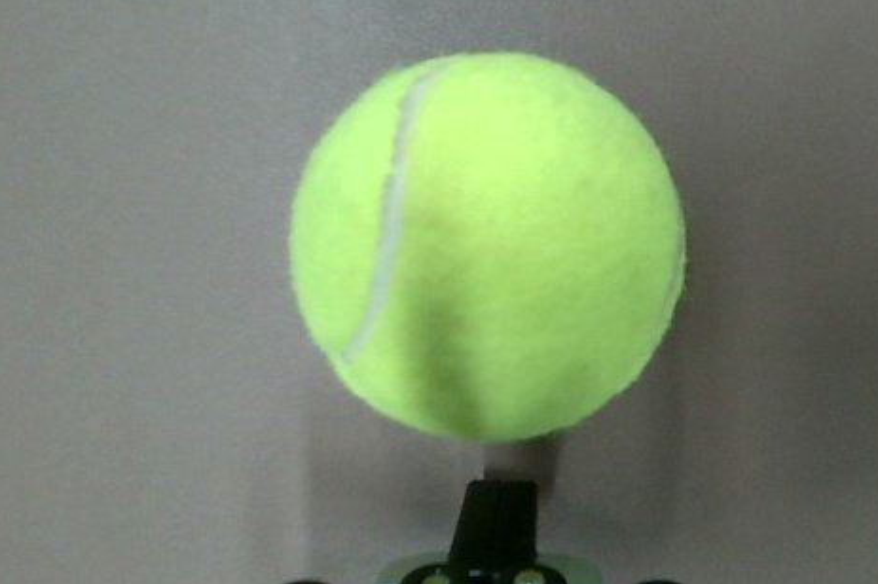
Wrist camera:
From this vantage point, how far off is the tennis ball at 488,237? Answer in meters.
0.10 m

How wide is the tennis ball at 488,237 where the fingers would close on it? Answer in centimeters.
6 cm

